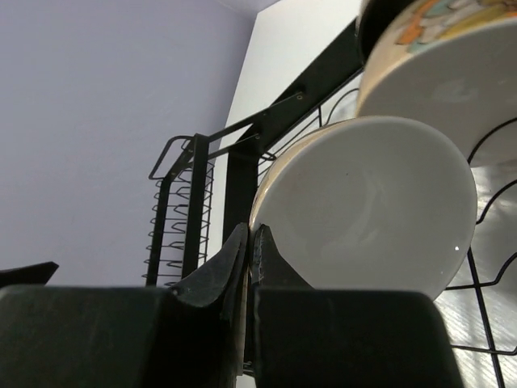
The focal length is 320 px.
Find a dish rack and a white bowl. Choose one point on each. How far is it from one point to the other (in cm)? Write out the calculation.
Dish rack: at (478, 303), depth ≈ 18.6 cm
White bowl: at (367, 204), depth ≈ 16.3 cm
Offset in the image plane ≈ 9.5 cm
Depth offset = 18.6 - 16.3 = 2.3 cm
Straight-line distance = √(offset in the image plane² + depth offset²) = √(9.5² + 2.3²) = 9.8 cm
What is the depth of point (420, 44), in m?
0.129
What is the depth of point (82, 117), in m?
0.638
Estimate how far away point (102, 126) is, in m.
0.656
